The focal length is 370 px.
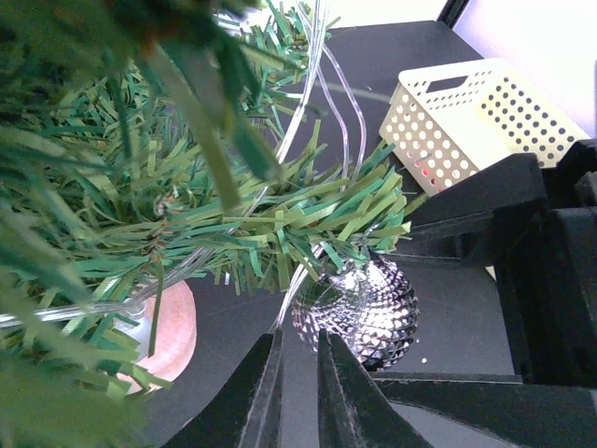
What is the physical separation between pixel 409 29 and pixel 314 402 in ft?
2.251

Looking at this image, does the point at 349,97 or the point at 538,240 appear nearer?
the point at 538,240

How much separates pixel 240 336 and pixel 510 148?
46.9 centimetres

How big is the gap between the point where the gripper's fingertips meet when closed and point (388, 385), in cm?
3.9

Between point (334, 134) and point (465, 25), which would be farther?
point (465, 25)

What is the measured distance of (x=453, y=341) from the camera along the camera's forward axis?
34.1 centimetres

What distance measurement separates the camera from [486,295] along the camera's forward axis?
38.0 centimetres

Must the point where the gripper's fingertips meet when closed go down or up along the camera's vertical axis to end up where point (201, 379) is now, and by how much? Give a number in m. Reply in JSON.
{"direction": "down", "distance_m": 0.081}

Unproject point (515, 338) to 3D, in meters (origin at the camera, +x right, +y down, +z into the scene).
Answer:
(0.088, 0.046, 0.148)

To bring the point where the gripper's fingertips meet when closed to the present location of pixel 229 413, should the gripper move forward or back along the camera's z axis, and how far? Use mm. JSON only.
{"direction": "back", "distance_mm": 40}

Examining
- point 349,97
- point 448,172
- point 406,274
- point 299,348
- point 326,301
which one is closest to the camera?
point 326,301

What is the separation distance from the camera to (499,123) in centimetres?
53.2

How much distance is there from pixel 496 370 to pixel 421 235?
0.273 m

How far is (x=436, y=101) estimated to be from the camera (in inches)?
19.45

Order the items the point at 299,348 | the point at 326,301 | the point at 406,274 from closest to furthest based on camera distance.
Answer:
the point at 326,301
the point at 299,348
the point at 406,274

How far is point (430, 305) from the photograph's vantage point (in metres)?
0.357

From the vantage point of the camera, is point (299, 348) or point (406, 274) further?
point (406, 274)

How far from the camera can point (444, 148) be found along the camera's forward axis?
393 millimetres

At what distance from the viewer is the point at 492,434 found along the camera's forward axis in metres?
0.100

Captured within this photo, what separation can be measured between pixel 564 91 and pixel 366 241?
0.733 metres

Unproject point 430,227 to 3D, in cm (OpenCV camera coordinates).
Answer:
(4.7, 0.0, 13.2)

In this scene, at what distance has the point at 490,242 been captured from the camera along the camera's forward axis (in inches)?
5.68

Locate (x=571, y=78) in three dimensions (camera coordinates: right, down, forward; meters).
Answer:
(0.473, -0.257, 0.630)

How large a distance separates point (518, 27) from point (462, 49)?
0.101 metres

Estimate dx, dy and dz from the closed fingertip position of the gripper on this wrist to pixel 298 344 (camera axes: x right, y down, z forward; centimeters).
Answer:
(-0.2, 6.5, 20.9)

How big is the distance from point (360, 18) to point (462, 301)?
55.5 centimetres

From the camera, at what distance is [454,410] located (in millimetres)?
106
